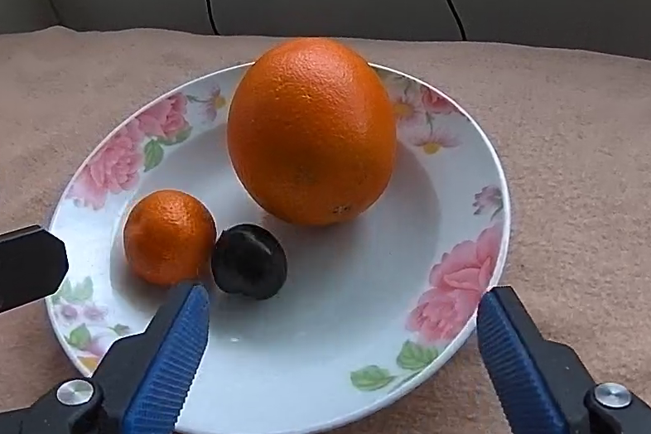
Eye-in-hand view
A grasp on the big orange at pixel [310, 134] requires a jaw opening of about 61 mm.
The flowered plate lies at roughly 172 mm from the camera.
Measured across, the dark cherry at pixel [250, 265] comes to 27 mm.
